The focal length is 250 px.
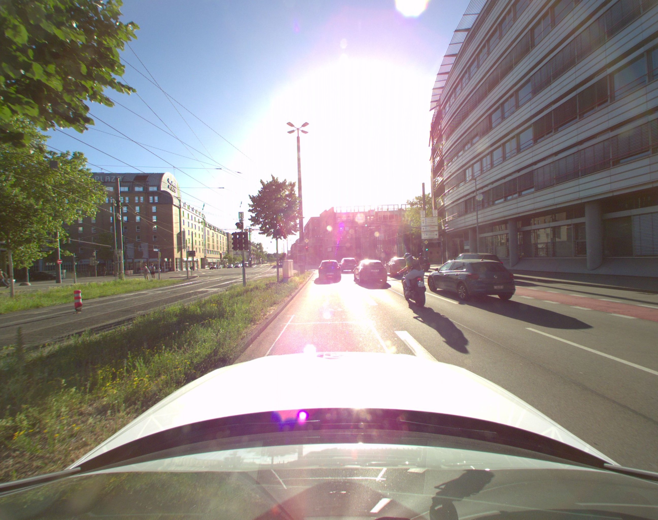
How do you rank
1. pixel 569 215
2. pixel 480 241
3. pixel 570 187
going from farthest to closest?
pixel 480 241 → pixel 569 215 → pixel 570 187

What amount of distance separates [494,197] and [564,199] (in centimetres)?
678

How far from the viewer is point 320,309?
736cm

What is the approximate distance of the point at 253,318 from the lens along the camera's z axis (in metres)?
5.94

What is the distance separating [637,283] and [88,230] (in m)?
101

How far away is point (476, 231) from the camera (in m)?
26.3

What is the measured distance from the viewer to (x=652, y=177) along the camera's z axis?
11.3 meters

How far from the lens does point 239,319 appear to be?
5.82m

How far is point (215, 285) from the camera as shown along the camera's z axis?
1880 cm

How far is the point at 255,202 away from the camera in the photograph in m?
12.9

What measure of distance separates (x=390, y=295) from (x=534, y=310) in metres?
4.70

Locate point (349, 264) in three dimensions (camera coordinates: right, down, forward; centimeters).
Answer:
(183, 63, 2759)

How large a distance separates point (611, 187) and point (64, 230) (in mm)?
50732

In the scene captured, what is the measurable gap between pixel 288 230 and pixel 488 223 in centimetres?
1924

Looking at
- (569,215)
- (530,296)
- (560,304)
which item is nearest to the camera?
(560,304)

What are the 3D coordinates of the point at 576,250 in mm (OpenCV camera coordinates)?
(15682, -493, 15889)

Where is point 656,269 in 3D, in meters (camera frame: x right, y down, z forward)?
(15.25, 0.52, 11.61)

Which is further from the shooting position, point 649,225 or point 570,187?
point 570,187

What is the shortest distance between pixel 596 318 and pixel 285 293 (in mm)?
9148

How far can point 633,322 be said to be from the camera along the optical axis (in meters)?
5.59

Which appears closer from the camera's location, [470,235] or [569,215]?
[569,215]

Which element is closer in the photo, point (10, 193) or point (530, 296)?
point (530, 296)

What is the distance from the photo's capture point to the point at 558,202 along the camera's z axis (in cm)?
1556
